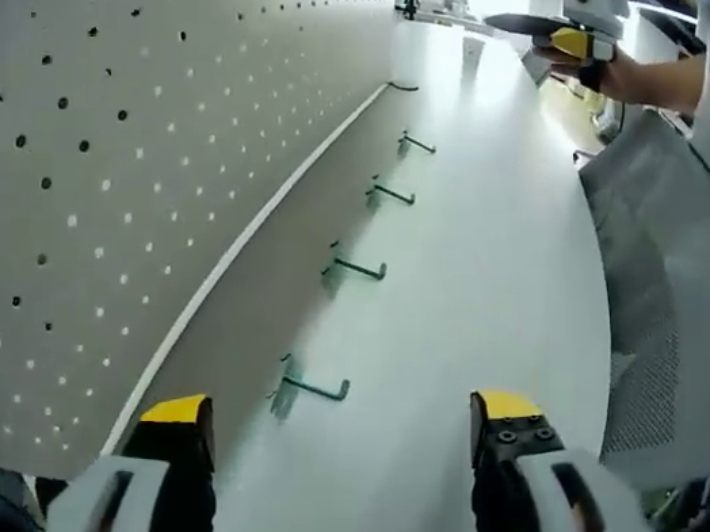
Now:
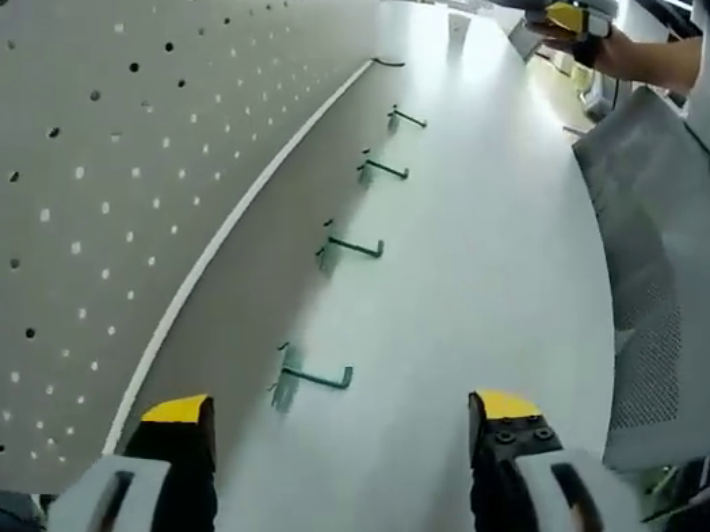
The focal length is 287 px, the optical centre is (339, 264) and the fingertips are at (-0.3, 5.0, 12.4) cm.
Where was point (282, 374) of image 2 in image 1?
[282, 383]
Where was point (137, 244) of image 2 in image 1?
[155, 253]
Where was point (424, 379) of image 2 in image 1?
[423, 394]
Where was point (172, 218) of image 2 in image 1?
[188, 232]
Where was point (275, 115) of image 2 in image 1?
[289, 138]
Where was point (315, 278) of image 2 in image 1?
[317, 299]
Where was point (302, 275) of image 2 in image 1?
[306, 296]
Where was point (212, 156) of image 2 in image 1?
[228, 175]
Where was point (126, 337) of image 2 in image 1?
[138, 339]
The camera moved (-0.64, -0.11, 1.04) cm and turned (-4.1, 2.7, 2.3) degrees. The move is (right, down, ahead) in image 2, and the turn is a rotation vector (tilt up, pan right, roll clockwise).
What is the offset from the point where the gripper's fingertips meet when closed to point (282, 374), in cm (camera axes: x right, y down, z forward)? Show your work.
Same point in image 1: (282, 383)
Lens distortion: too large to triangulate
Depth by eye: about 16.4 cm
Right of the camera: about -3.5 cm
Down from the camera: about 6.7 cm
From the fingertips = (right, down, depth) - fingertips = (-3.5, 6.7, 16.4) - (-0.3, 5.0, 12.4) = (-3.2, 1.7, 4.0) cm
Between the fingers? no
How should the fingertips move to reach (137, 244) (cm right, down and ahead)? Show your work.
Same point in image 1: (155, 253)
Lens distortion: too large to triangulate
Depth by eye: about 13.7 cm
Right of the camera: about -11.8 cm
Down from the camera: about -1.2 cm
From the fingertips = (right, down, depth) - fingertips = (-11.8, -1.2, 13.7) - (-0.3, 5.0, 12.4) = (-11.5, -6.2, 1.3) cm
Between the fingers? no
